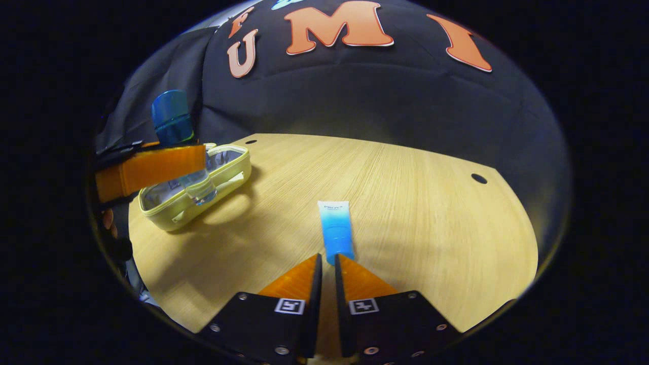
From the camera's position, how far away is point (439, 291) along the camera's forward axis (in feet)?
0.405

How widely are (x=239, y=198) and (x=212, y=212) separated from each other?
68mm

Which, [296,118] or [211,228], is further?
[296,118]

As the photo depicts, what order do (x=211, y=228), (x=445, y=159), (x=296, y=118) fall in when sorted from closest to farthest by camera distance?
(x=211, y=228), (x=445, y=159), (x=296, y=118)

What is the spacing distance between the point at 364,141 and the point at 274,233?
1.472 feet

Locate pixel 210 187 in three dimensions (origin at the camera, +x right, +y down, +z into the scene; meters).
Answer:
(-0.162, -0.001, 0.185)

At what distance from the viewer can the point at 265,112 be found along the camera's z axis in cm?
61.4

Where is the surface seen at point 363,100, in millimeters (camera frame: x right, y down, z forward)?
(109, -303, 426)

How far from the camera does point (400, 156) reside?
16.92 inches

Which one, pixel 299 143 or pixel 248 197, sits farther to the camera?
pixel 299 143

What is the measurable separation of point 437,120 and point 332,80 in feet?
1.144

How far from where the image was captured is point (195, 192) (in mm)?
165

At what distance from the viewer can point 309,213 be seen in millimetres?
263

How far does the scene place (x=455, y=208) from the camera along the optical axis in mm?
240

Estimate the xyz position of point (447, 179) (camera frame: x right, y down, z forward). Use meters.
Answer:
(0.294, -0.022, 0.321)

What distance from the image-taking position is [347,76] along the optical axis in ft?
1.251

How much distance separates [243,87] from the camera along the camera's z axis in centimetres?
53.9

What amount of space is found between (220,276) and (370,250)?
8.33 inches

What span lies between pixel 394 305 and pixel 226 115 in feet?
3.389

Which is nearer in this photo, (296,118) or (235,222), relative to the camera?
(235,222)

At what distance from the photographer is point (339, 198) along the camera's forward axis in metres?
0.292

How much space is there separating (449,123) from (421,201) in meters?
0.314

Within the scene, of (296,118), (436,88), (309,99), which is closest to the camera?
(436,88)
